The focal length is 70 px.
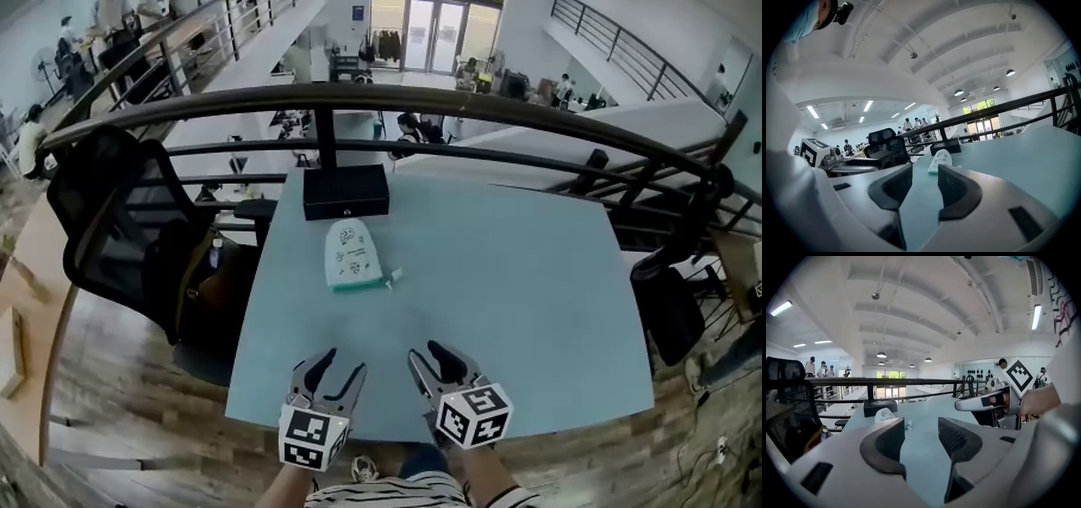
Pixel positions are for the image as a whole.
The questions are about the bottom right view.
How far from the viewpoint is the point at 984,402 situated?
122mm

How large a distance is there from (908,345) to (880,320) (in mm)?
2605

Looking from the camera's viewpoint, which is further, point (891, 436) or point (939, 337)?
point (939, 337)

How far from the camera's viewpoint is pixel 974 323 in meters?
2.605

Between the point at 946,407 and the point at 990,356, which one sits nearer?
the point at 946,407

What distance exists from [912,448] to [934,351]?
6.748m

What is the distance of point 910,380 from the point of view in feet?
2.962

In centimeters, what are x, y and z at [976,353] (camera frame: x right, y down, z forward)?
(320.7, -167.7, 370.3)

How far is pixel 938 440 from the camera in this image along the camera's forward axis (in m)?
0.282

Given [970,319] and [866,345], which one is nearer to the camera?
[970,319]

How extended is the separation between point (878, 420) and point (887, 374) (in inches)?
256.62

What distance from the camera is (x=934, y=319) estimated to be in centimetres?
297.3

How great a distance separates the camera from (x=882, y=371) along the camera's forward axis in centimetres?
594.2

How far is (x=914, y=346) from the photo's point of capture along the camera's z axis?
5.241 m

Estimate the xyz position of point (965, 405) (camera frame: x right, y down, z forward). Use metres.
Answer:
(0.097, 0.054, 0.150)

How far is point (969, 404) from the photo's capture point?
14.5cm

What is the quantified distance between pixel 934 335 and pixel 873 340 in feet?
13.053
